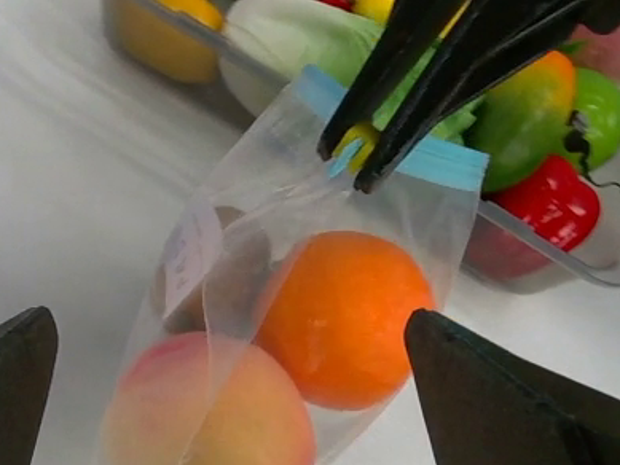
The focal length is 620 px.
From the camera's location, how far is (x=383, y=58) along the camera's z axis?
0.149 metres

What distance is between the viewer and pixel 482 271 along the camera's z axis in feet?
1.515

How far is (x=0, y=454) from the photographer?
10.8cm

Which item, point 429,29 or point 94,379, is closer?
point 429,29

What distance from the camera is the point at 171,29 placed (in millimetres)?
385

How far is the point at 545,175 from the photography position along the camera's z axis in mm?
445

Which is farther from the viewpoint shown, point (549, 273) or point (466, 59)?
point (549, 273)

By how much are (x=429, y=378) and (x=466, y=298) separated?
0.340 m

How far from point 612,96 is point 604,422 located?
1.480 feet

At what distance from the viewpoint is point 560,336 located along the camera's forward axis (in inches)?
19.05

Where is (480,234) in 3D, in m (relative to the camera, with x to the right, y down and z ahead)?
(0.111, 0.002, 0.423)

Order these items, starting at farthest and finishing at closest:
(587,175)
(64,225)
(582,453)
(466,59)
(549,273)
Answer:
1. (587,175)
2. (549,273)
3. (64,225)
4. (466,59)
5. (582,453)

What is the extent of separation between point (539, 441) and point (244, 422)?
0.133m

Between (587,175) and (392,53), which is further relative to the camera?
(587,175)

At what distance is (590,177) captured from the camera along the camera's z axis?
0.493 meters

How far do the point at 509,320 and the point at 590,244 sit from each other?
0.253 ft

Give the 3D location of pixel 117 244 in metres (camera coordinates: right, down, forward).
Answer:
(-0.120, 0.007, 0.378)

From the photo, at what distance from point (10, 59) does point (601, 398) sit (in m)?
0.428

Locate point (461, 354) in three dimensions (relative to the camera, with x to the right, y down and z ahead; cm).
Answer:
(2.8, 2.3, 12.0)

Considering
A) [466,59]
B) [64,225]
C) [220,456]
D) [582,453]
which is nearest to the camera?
[582,453]

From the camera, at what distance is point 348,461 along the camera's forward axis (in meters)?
0.370

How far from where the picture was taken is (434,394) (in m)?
0.135

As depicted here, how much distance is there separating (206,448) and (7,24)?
36.1 centimetres
